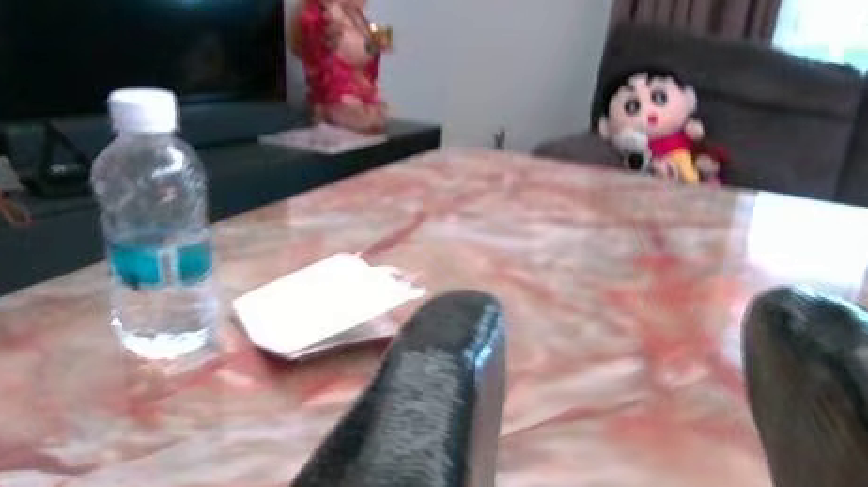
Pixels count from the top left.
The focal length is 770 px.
Input: If I'm looking through this camera, how far away is the bottle at column 147, row 177?
Output: 38.4 centimeters
Input: How long is the bottle at column 147, row 177?
Output: 14.0 centimeters
